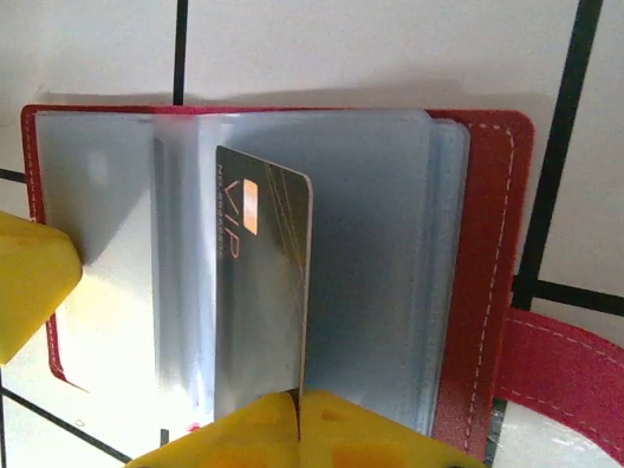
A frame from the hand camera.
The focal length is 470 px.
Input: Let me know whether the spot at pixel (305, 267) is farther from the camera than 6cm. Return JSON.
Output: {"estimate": true}
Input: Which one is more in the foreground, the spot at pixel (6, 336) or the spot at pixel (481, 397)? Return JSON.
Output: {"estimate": "spot at pixel (481, 397)"}
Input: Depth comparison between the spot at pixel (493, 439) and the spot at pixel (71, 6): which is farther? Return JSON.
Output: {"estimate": "spot at pixel (71, 6)"}
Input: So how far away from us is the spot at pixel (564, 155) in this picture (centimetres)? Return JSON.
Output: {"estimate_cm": 9.6}
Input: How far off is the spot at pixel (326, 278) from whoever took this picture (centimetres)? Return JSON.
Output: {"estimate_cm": 11.1}
